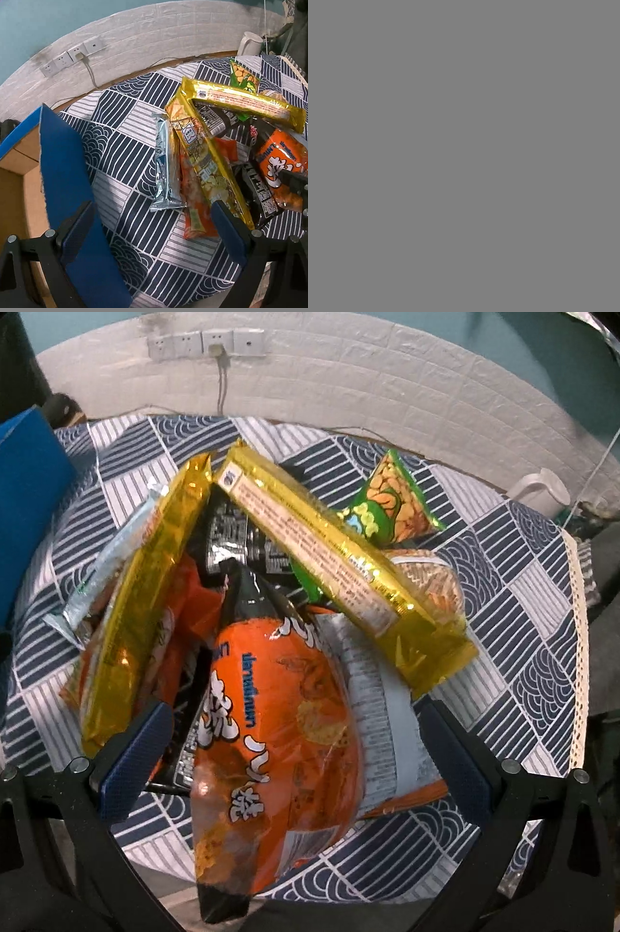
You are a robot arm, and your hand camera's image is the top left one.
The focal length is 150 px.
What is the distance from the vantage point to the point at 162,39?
0.632 m

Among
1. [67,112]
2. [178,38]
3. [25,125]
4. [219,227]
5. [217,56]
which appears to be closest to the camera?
[219,227]

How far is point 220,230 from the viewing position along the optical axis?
8.9cm

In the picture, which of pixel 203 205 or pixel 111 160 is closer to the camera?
pixel 203 205

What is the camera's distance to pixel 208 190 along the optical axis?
0.173 meters

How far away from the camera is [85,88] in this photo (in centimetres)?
76.9

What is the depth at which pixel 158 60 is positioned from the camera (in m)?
0.758

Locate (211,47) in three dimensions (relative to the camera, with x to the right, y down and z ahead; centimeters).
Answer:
(35.1, -65.8, 73.0)

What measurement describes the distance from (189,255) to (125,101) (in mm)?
277

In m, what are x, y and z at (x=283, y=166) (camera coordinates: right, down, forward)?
(0.160, 0.014, 0.138)

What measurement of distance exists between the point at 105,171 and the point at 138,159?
0.179 ft

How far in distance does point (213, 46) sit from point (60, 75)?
89.7 centimetres

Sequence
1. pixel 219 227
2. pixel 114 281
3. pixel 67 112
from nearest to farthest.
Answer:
pixel 219 227 → pixel 114 281 → pixel 67 112

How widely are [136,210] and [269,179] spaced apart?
0.613 ft

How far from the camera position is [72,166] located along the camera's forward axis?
0.198 meters

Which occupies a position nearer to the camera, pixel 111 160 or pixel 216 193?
pixel 216 193

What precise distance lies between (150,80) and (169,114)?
0.100 metres

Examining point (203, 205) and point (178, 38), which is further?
point (178, 38)

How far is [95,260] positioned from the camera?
0.140m

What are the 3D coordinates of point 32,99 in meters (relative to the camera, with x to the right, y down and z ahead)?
(-0.710, -0.328, 0.645)

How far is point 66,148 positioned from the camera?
202 mm

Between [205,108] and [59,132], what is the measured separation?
0.236 m

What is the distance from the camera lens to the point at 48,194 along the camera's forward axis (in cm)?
12.1
